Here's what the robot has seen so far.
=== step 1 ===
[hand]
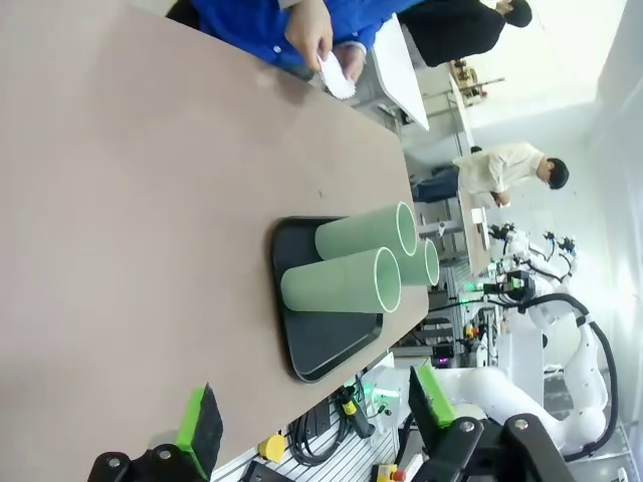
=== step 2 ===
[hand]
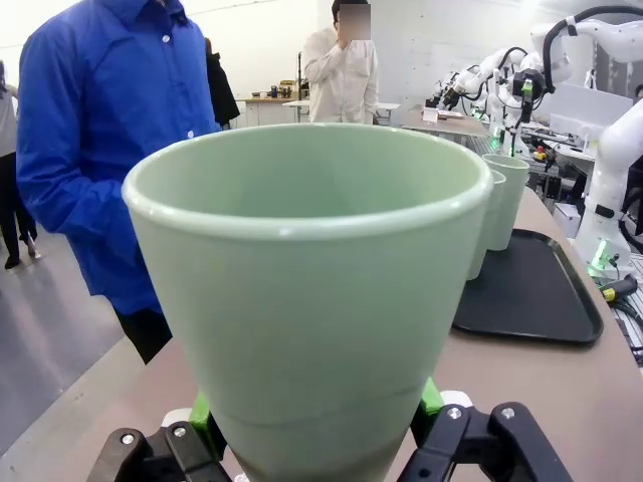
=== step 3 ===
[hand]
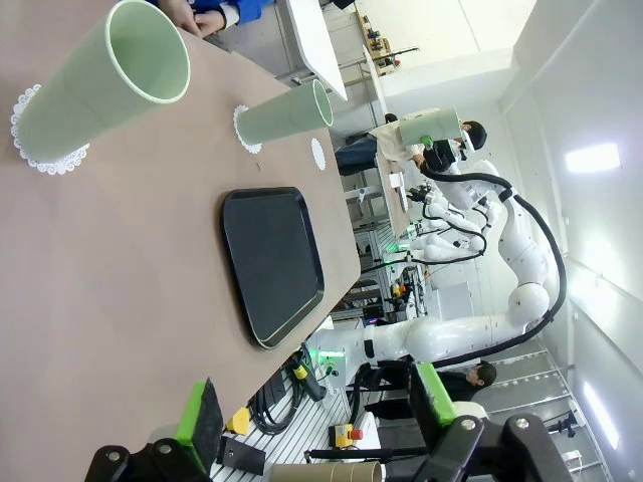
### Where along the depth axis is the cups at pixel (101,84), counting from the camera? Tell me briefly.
7.2 in.

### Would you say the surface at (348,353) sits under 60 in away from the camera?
Yes

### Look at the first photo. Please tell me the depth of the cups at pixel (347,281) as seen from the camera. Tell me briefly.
I'd estimate 18.0 in.

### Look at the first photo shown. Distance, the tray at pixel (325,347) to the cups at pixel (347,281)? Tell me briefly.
Around 7.8 in.

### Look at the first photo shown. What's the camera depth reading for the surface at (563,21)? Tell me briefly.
I'd say 132.4 in.

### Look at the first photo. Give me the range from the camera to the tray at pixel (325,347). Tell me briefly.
Roughly 23.8 in from the viewpoint.

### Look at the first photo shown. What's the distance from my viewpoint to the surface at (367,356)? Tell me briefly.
28.7 in or so.

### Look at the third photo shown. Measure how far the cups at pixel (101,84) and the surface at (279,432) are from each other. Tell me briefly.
Around 32.5 in, point to point.

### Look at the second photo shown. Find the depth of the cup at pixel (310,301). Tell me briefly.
Its depth is about 2.2 in.

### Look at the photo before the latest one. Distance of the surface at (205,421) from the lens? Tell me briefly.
It's about 3.8 in away.

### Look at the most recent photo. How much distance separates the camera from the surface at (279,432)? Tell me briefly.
Maybe 31.5 in.

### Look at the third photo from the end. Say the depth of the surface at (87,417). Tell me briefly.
Close to 10.3 in.

